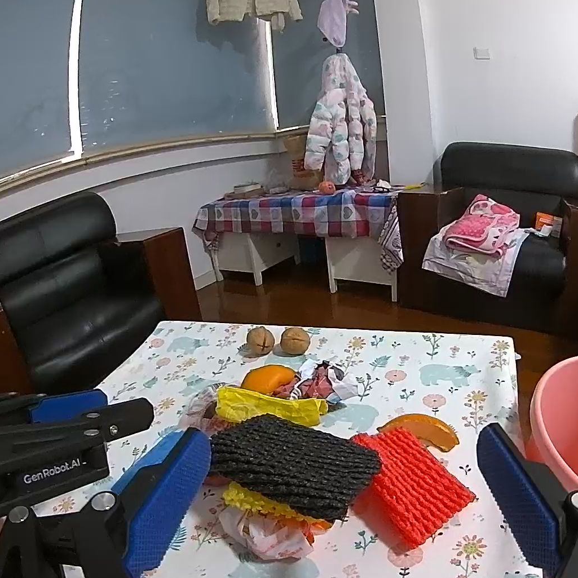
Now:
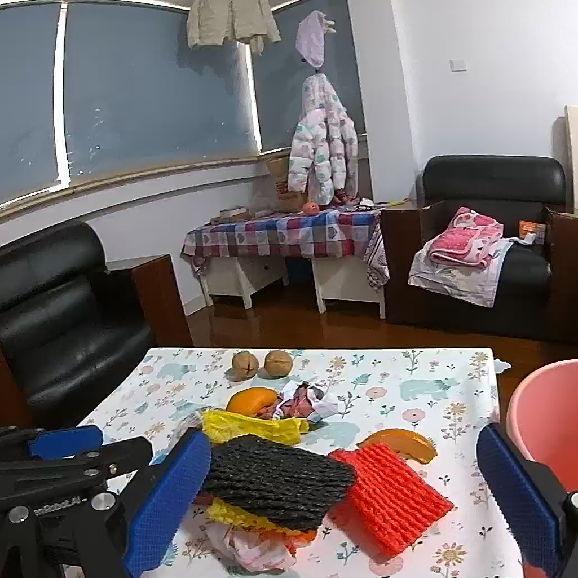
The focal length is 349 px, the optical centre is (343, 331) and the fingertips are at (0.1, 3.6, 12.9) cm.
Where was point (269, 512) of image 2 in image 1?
[293, 499]
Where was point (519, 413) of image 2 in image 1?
[542, 404]
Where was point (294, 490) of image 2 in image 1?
[319, 476]
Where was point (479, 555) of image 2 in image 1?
[499, 549]
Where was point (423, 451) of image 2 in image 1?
[444, 438]
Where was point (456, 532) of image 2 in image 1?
[477, 524]
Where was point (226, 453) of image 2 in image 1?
[245, 434]
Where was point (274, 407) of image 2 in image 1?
[291, 387]
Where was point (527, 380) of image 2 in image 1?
[550, 372]
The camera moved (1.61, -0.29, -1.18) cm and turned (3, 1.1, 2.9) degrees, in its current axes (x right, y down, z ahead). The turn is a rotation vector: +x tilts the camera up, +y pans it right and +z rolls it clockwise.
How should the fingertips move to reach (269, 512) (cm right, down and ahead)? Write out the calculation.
Same point in image 1: (293, 499)
Lens distortion: too large to triangulate
Depth ≈ 17.0 cm
Right of the camera ≈ -4.1 cm
Down from the camera ≈ 10.0 cm
Offset = (right, down, depth) − fingertips = (-4.1, 10.0, 17.0) − (0.1, 3.6, 12.9) = (-4.2, 6.4, 4.1) cm
Would the fingertips close on that exact spot? no
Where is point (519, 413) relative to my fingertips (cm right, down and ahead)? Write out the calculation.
Same point in image 1: (542, 404)
Lens distortion: too large to triangulate
Depth ≈ 27.5 cm
Right of the camera ≈ 15.5 cm
Down from the camera ≈ 7.3 cm
Offset = (right, down, depth) − fingertips = (15.5, 7.3, 27.5) − (0.1, 3.6, 12.9) = (15.4, 3.7, 14.6) cm
Would the fingertips close on that exact spot? no
